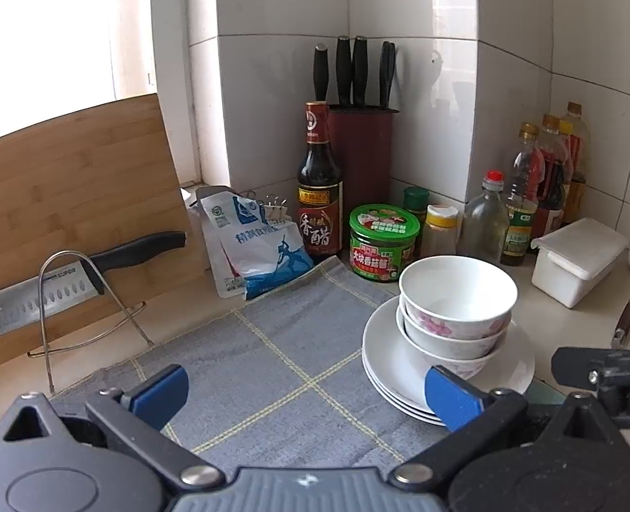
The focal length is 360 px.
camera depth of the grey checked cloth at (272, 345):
0.409 m.
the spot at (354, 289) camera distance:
0.504 m.
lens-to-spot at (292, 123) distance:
0.572 m.
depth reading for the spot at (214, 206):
0.487 m.
